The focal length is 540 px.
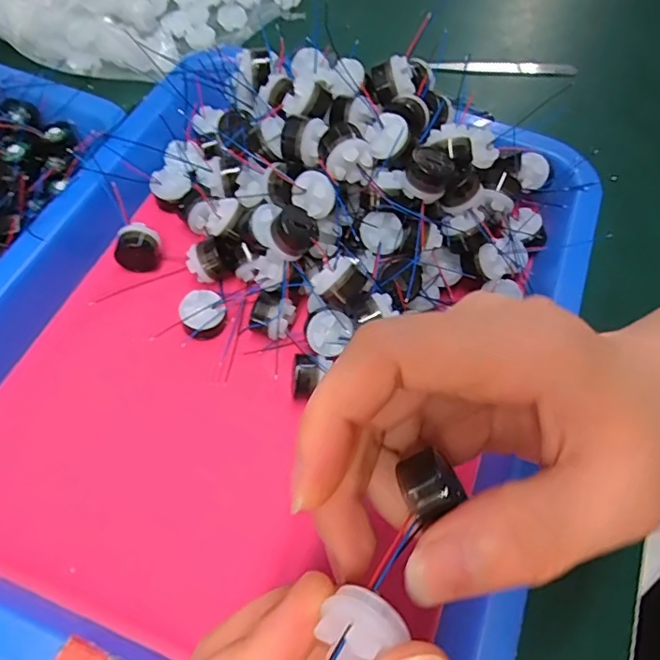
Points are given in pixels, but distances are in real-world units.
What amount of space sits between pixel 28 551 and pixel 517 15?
48.5cm

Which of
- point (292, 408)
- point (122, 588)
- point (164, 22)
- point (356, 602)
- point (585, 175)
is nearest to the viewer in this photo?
point (356, 602)

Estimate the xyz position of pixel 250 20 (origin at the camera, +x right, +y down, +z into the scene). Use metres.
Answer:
(-0.059, -0.230, 0.401)

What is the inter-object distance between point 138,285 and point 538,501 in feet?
0.749

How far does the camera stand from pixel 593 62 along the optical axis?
1.298ft

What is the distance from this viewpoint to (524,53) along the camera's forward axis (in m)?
0.403

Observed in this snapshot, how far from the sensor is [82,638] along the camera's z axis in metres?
0.186

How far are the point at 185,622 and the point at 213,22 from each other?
1.295ft

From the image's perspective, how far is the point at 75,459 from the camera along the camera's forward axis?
24.3cm

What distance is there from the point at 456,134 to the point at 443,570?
0.208 meters

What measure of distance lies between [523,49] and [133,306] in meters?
0.345

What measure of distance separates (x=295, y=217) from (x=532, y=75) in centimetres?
25.6

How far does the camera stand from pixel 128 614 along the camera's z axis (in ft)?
0.671

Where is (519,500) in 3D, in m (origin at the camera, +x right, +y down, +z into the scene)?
(0.042, 0.038, 0.119)

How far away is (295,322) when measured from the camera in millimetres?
271

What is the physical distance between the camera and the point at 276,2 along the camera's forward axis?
0.415 meters

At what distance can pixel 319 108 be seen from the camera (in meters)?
0.264

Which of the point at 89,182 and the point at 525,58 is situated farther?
the point at 525,58

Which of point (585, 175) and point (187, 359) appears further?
point (585, 175)

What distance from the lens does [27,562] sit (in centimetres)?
21.1

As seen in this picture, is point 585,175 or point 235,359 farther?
point 585,175

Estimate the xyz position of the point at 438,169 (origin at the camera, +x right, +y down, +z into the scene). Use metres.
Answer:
(0.048, -0.072, 0.242)

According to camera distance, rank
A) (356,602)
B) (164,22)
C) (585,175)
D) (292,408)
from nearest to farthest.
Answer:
(356,602) < (292,408) < (585,175) < (164,22)
